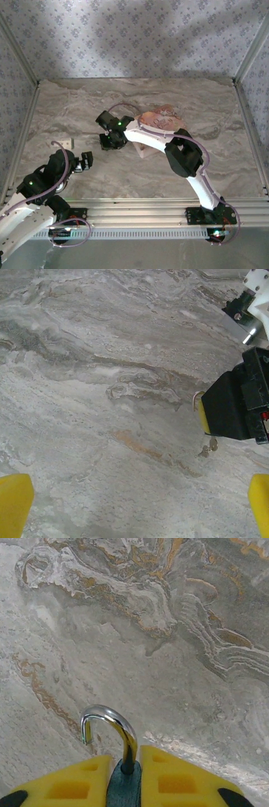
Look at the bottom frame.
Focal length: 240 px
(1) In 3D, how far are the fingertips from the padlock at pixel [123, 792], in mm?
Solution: 22 mm
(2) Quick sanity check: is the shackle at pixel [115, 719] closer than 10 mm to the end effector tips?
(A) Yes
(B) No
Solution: (B)
